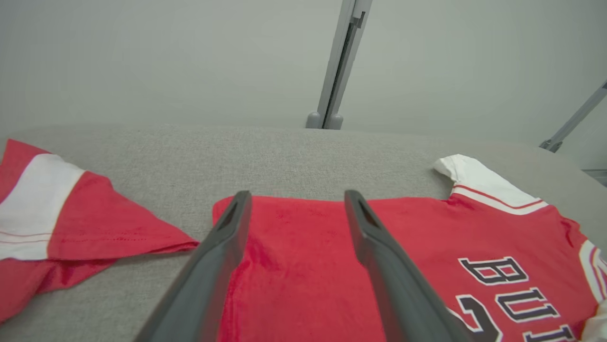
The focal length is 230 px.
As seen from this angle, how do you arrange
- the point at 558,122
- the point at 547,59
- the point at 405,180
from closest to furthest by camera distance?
1. the point at 405,180
2. the point at 547,59
3. the point at 558,122

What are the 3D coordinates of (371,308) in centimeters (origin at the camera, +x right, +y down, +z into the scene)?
(4.9, 9.4, 17.1)

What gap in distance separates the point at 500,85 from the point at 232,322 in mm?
995

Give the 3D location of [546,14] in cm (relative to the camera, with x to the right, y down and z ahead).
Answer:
(67.9, -47.1, 59.6)

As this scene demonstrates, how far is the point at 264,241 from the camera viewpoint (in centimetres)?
18.7

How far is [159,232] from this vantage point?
17.7 centimetres

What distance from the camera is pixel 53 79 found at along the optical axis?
1.639 feet

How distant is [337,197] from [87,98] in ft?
2.22

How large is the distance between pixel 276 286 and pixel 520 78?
101.2 cm

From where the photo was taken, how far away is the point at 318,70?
2.001ft

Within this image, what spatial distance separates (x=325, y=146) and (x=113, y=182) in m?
0.26

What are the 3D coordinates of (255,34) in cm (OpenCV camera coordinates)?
(-11.1, -34.1, 52.6)

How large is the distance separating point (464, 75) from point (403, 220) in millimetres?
693

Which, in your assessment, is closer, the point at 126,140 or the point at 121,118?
the point at 126,140

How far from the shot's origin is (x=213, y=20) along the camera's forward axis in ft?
1.62

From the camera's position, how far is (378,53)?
608mm

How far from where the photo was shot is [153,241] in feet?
0.56

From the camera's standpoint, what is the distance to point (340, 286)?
0.18 m

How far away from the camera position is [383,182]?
29.3cm

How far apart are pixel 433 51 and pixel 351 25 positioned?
0.25 m

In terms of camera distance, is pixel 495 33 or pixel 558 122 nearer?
pixel 495 33

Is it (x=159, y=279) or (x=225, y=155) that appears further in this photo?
(x=225, y=155)

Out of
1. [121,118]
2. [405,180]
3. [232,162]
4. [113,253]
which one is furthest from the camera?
[121,118]
